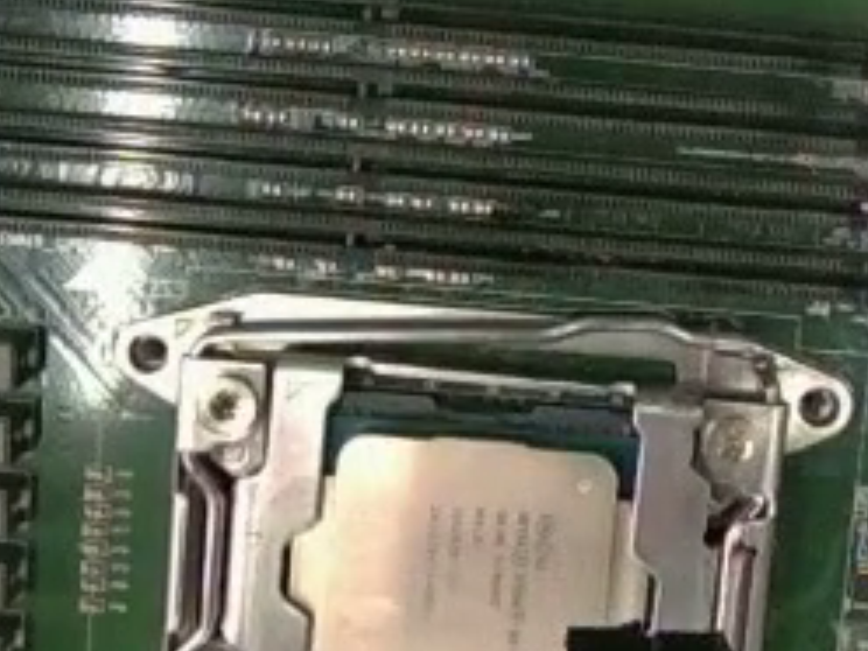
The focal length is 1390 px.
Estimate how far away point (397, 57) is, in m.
0.19
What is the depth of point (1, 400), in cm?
19.4
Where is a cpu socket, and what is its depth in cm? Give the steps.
Position in the image: (414, 491)
Opposite edges: (172, 548), (763, 579)
Apparent size = sqrt((763 - 172)**2 + (579 - 548)**2) = 592 px
Physical size ~ 8.3 cm
Distance = focal length * physical size / apparent size = 1390 * 8.3 / 592 = 19.5 cm
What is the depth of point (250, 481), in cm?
19.2
